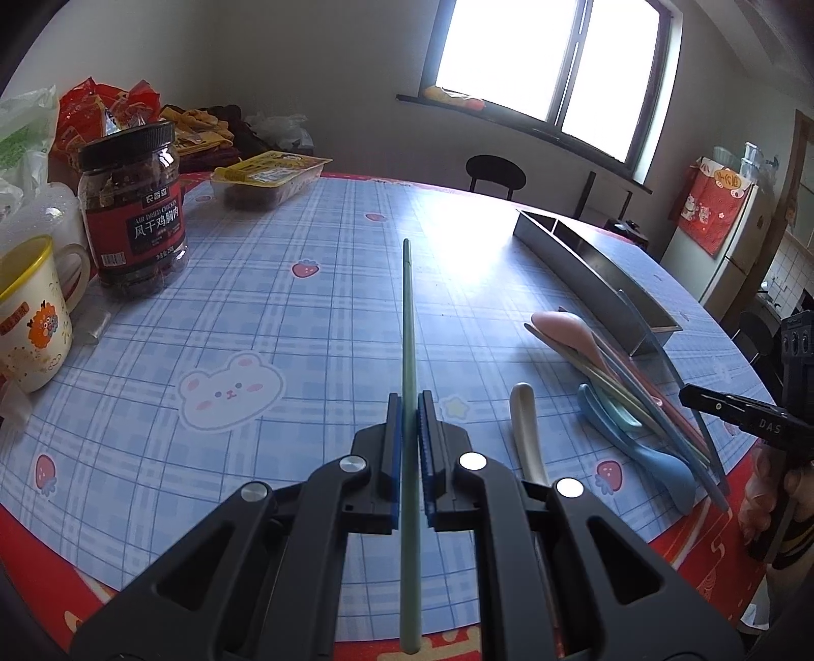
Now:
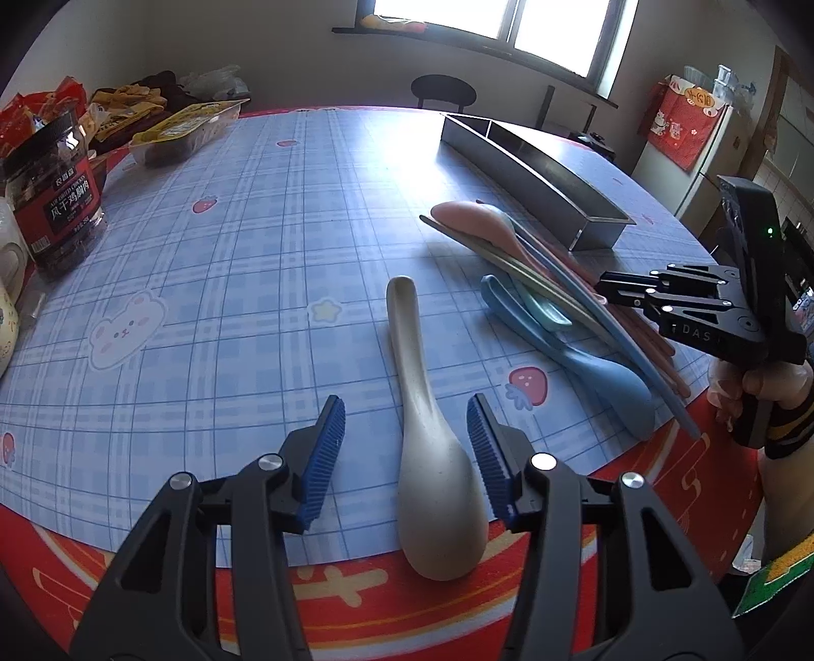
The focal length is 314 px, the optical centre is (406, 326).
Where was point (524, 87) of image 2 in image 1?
[569, 172]
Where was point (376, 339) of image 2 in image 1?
[501, 437]
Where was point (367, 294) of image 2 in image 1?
[488, 395]
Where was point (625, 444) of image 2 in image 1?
[673, 518]
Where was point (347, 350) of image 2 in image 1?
[479, 445]
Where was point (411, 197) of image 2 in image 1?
[505, 298]
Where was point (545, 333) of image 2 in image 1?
[621, 433]
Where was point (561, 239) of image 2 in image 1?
[623, 344]
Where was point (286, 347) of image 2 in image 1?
hidden
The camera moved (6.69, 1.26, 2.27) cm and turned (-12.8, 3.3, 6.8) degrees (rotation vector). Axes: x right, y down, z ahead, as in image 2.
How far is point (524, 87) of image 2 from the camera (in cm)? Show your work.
In image 1: (569, 172)
Lens distortion: too large to triangulate
Estimated depth ≈ 109.3 cm
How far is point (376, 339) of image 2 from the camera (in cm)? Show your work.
In image 1: (501, 437)
Lens distortion: too large to triangulate
Estimated depth ≈ 16.3 cm
